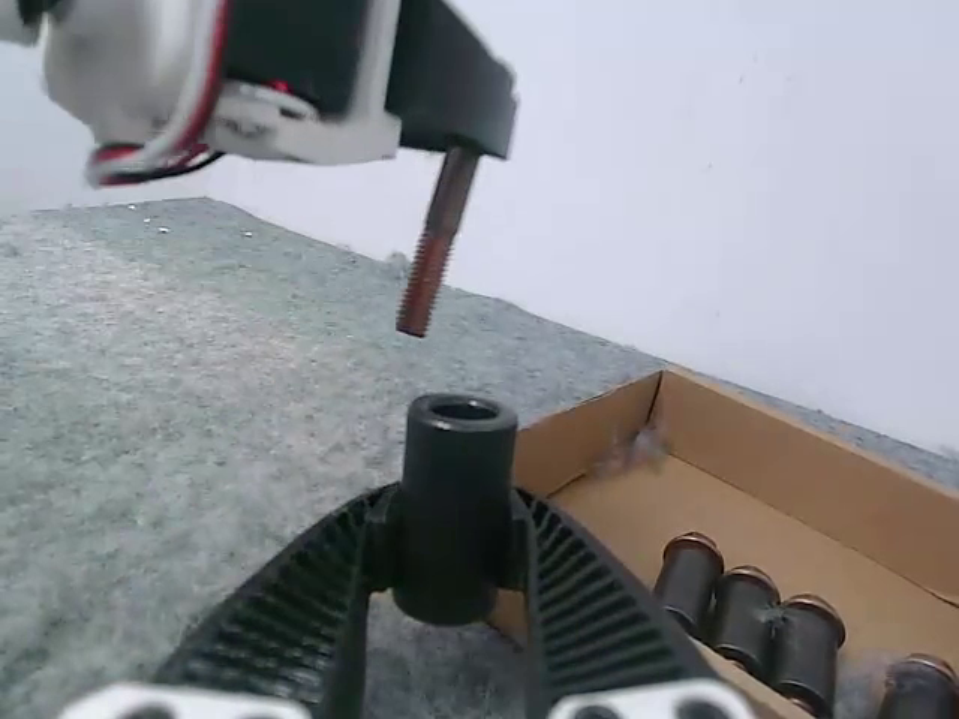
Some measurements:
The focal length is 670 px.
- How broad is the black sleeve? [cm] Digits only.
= 1.9
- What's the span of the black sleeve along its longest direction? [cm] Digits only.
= 3.9
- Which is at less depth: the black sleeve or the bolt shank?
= black sleeve
